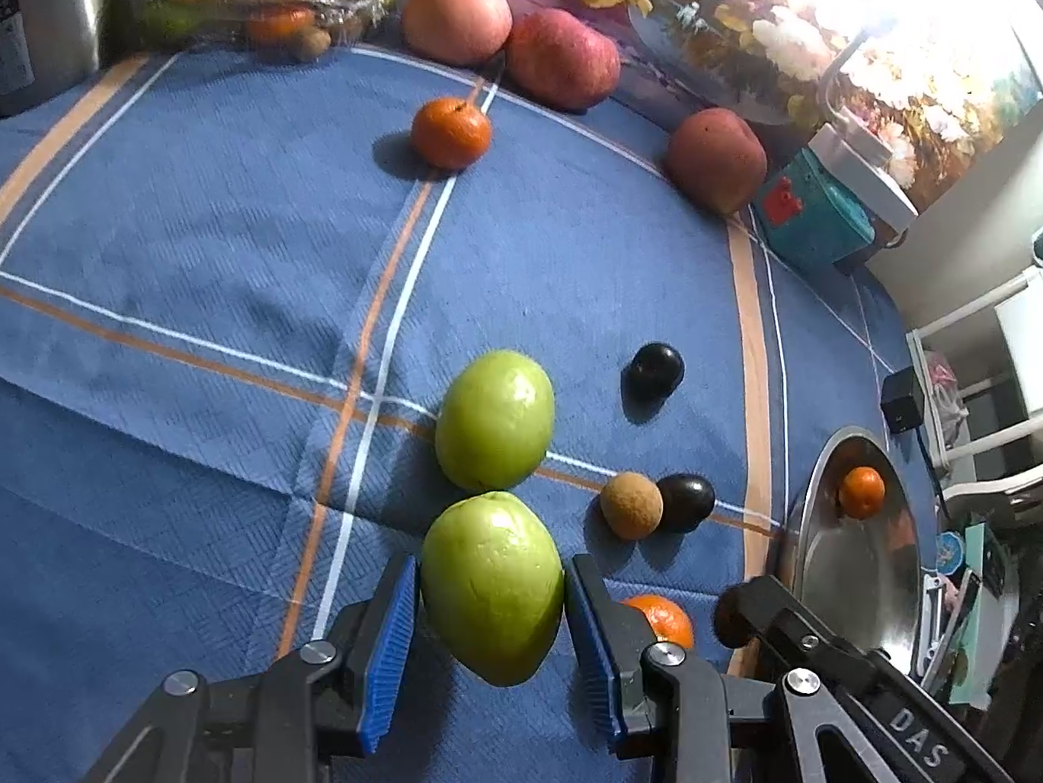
Question: If you start at the brown fruit at (716,156) and move toward the orange at (670,621) in the picture, do you go down or up?
Answer: down

Question: The green apple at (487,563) narrower than 8 centimeters? Return a boolean.
Answer: true

Question: The green apple is the target. Which way does the orange at (670,621) have to move in the image to reach it, right or left?
Answer: left

Question: Which horizontal direction in the frame leads the brown fruit at (716,156) to the green apple?
Answer: left

Question: To get to the green apple, does the brown fruit at (716,156) need to travel up or down in the frame?
Answer: down

Question: Along the camera's depth axis, is the brown fruit at (716,156) farther or closer than the orange at (670,621)?
Answer: farther

Question: The brown fruit at (716,156) doesn't move, so does the green apple have to travel farther from the camera or closer to the camera to get to it?
Answer: farther

